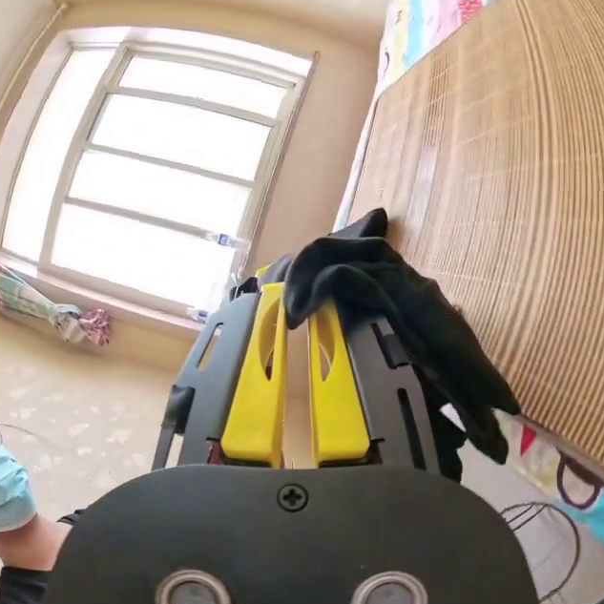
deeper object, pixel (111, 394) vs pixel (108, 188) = Pixel (108, 188).
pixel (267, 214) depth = 144 cm.
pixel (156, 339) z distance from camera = 145 cm.
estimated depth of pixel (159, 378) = 142 cm.
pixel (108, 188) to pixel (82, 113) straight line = 68 cm.
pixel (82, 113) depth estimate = 121 cm.
